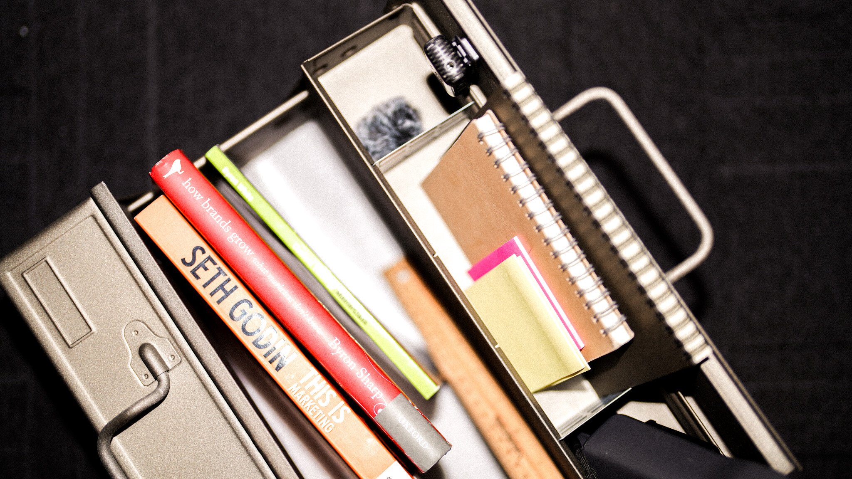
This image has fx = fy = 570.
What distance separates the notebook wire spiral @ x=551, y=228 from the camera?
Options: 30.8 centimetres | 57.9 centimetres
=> 30.8 centimetres
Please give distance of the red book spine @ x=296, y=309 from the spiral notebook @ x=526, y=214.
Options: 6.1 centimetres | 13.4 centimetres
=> 13.4 centimetres
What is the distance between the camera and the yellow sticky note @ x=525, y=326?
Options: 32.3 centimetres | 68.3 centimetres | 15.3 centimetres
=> 32.3 centimetres
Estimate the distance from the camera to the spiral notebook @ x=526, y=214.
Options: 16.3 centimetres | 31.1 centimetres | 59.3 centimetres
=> 31.1 centimetres
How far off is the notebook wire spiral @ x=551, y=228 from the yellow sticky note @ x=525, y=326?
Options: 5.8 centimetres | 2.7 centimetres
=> 5.8 centimetres
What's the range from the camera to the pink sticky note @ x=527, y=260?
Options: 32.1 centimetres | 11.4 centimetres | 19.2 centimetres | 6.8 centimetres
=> 32.1 centimetres
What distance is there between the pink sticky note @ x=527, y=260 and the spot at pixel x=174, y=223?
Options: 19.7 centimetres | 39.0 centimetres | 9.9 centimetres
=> 19.7 centimetres
